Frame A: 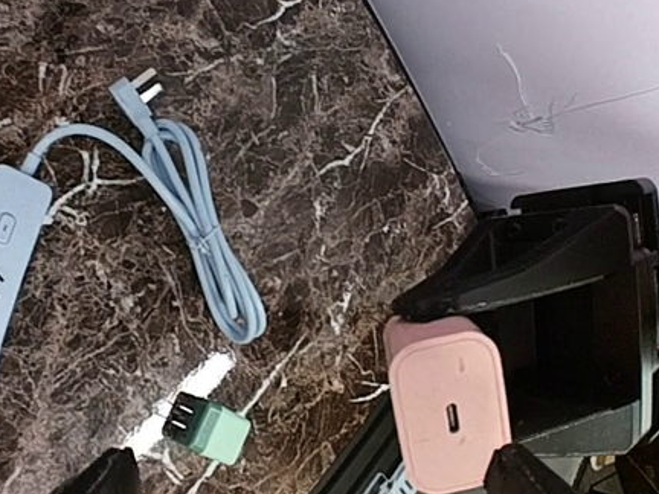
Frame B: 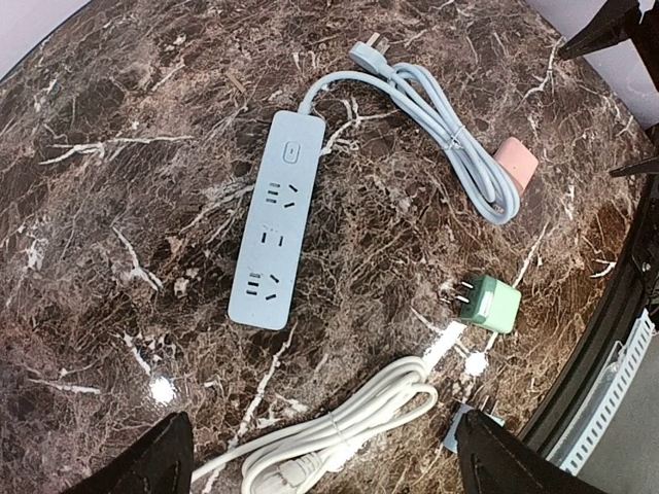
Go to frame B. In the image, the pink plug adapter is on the right.
